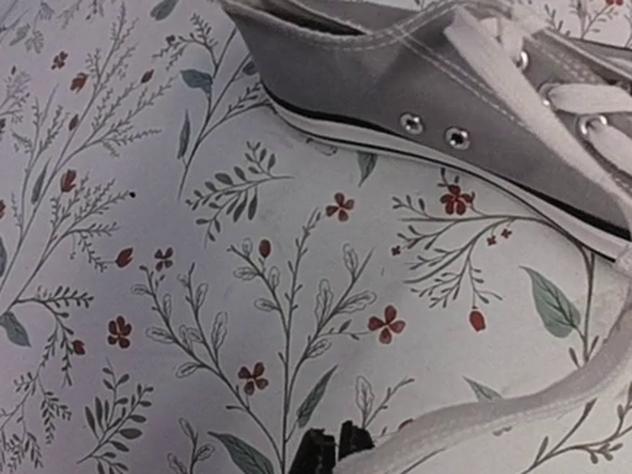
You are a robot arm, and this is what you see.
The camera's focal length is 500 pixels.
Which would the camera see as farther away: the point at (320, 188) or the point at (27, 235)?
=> the point at (27, 235)
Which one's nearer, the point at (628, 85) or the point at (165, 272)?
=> the point at (628, 85)
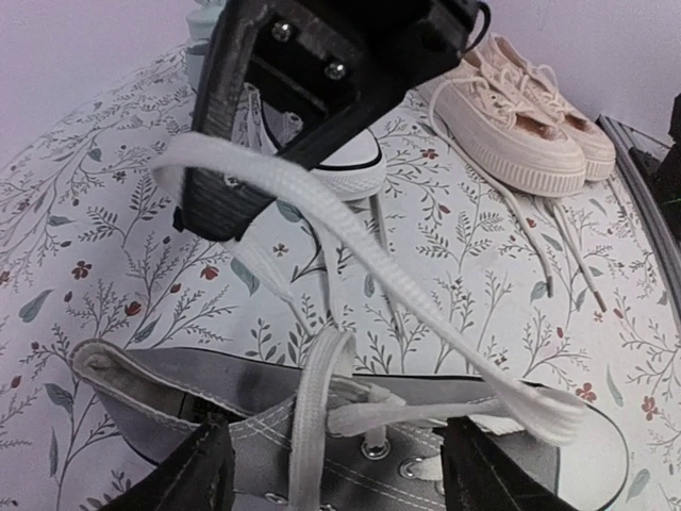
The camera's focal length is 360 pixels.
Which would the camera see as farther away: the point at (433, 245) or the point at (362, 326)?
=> the point at (433, 245)
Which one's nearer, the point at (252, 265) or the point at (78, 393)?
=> the point at (78, 393)
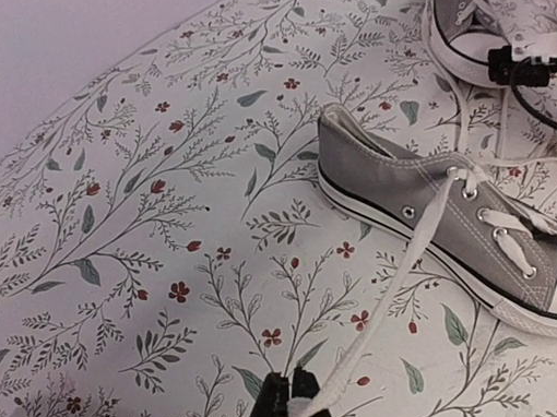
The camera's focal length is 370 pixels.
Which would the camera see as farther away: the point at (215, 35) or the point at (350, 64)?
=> the point at (215, 35)
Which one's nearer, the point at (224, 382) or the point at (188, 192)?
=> the point at (224, 382)
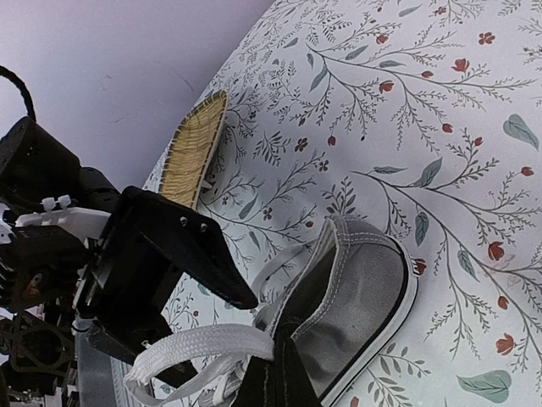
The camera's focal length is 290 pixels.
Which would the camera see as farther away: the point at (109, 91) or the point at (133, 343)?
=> the point at (109, 91)
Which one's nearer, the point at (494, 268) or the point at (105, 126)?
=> the point at (494, 268)
